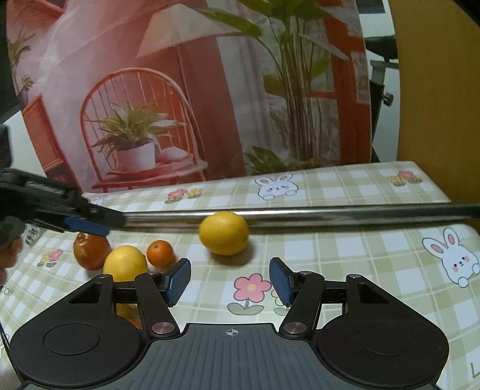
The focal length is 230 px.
Q1. Teleop here, how wide is the lemon at (x=224, y=230) so I can set the jaws?
(1) 6.2 centimetres
(2) 3.3 centimetres
A1. (1)

Q2. Distance between the small orange at (x=160, y=251) and the lemon at (x=224, y=230) please
(1) 9.1 centimetres
(2) 4.2 centimetres
(3) 19.6 centimetres
A2. (1)

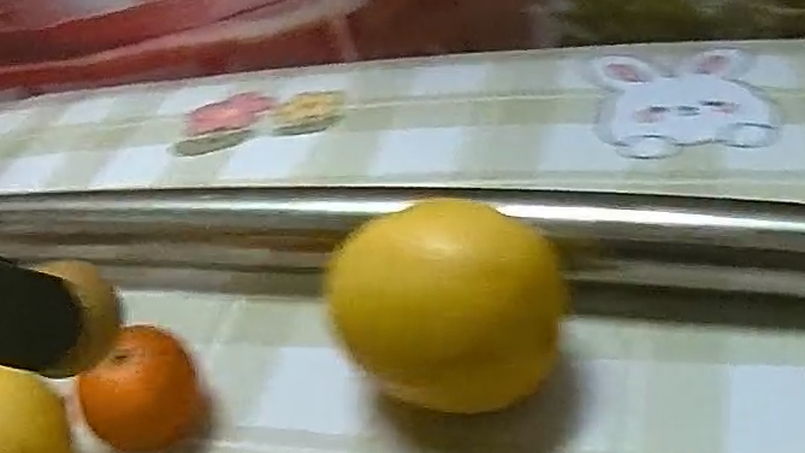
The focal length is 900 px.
Q3. Teleop here, how wide is the large lemon at (x=442, y=295) so I can set the jaws?
(1) 0.8 centimetres
(2) 3.1 centimetres
(3) 1.6 centimetres
(4) 6.0 centimetres
A3. (4)

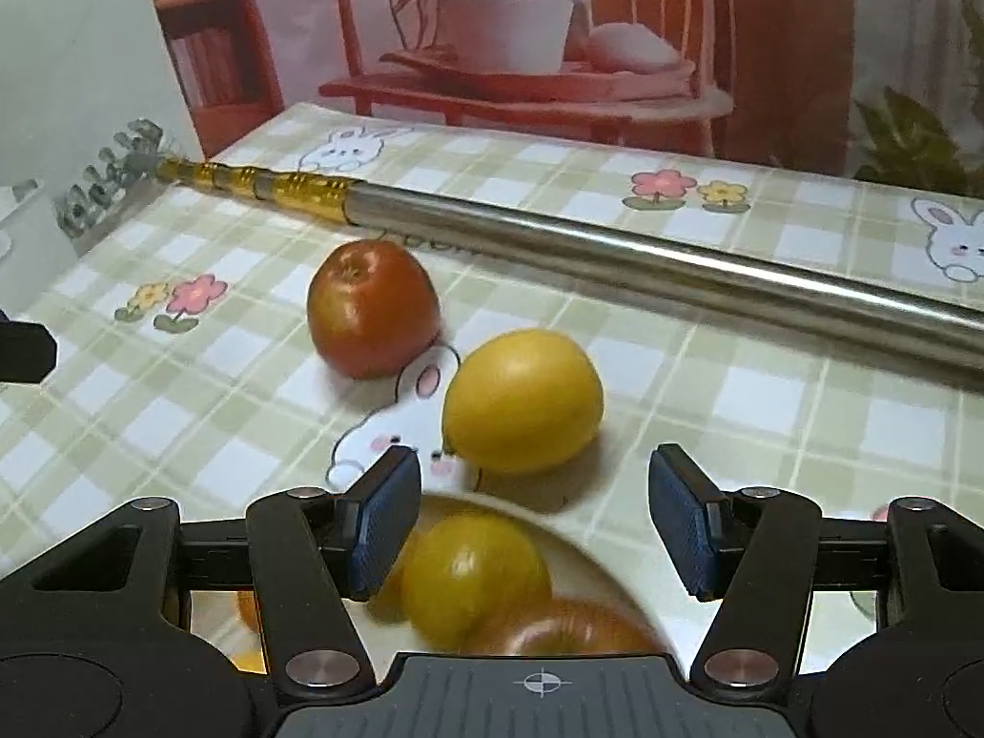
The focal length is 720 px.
Q4. Teleop here, how wide is the large yellow orange at (x=526, y=399) so I can set the jaws?
(1) 9.8 centimetres
(2) 5.9 centimetres
(3) 16.4 centimetres
(4) 27.4 centimetres
A4. (2)

